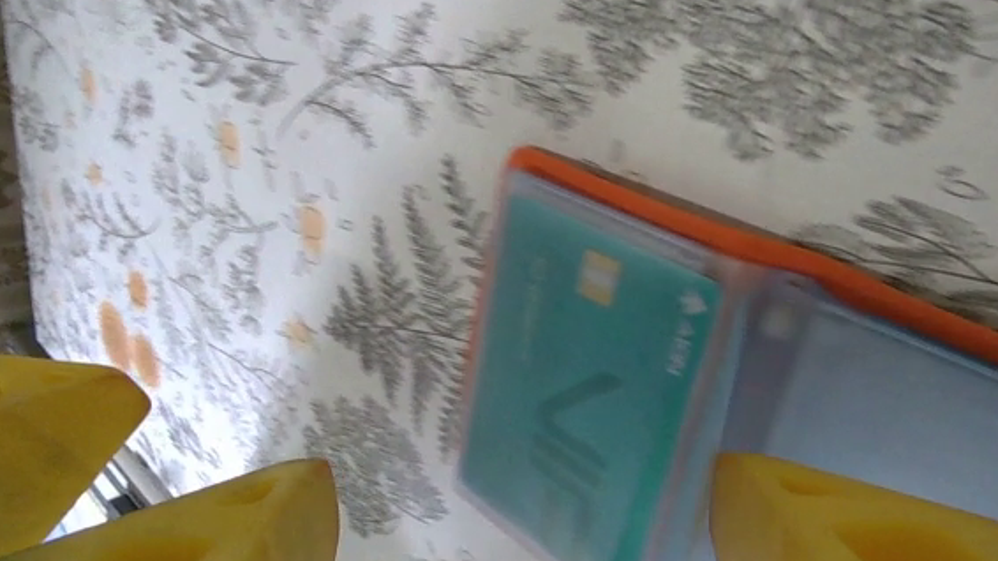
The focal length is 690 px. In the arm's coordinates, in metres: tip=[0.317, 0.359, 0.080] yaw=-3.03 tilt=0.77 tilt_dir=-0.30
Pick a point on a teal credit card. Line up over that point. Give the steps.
Teal credit card: at (600, 314)
Going straight down, the gripper lands at: (705, 374)
Offset right in the picture: about -0.024 m
Offset up in the picture: about 0.008 m
Picture right, in the arm's axes = (cos(yaw), sin(yaw)) = (cos(-3.03), sin(-3.03)) = (-0.994, -0.111)
Picture up, in the arm's axes = (-sin(yaw), cos(yaw)) = (0.111, -0.994)
Move = offset right * picture right + offset up * picture up = -0.024 * (-0.994, -0.111) + 0.008 * (0.111, -0.994) = (0.025, -0.005) m
New position = tip + move = (0.317, 0.359) + (0.025, -0.005) = (0.342, 0.354) m
Length of the move = sqrt(0.025^2 + (-0.005)^2) = 0.025 m
Lined up already (within 0.02 m)? 0.025 >= 0.02, so no
